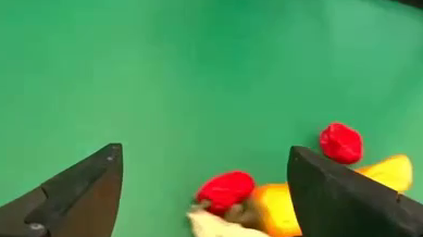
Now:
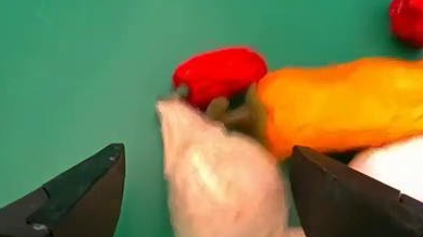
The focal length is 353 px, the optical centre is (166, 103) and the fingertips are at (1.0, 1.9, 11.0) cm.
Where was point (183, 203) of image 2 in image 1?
out of view
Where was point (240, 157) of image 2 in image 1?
out of view
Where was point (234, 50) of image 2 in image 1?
[233, 173]
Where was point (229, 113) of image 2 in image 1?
[242, 215]
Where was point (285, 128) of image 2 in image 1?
[278, 222]
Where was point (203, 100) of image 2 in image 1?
[221, 208]
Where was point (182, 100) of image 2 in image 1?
[204, 210]
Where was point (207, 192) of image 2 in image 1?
out of view
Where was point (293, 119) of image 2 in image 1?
[282, 215]
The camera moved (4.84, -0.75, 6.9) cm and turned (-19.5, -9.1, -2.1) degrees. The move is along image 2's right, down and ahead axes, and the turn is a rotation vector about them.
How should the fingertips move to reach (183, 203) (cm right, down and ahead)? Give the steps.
Same point in image 1: out of view, so can't triangulate
Depth by eye ≈ 11.1 cm
Right of the camera = (x − centre x) × depth / focal length = (183 − 166) × 11.1 / 353 = 0.5 cm
Down from the camera = (y − centre y) × depth / focal length = (203 − 103) × 11.1 / 353 = 3.1 cm
Offset = (right, down, depth) − fingertips = (0.5, 3.1, 11.1) − (1.0, 1.9, 11.0) = (-0.5, 1.2, 0.1) cm
Between the fingers? maybe
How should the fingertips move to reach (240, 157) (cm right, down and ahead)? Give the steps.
Same point in image 1: out of view, so can't triangulate
Depth by eye ≈ 11.4 cm
Right of the camera = (x − centre x) × depth / focal length = (240 − 166) × 11.4 / 353 = 2.4 cm
Down from the camera = (y − centre y) × depth / focal length = (157 − 103) × 11.4 / 353 = 1.7 cm
Offset = (right, down, depth) − fingertips = (2.4, 1.7, 11.4) − (1.0, 1.9, 11.0) = (1.4, -0.2, 0.4) cm
Between the fingers? yes
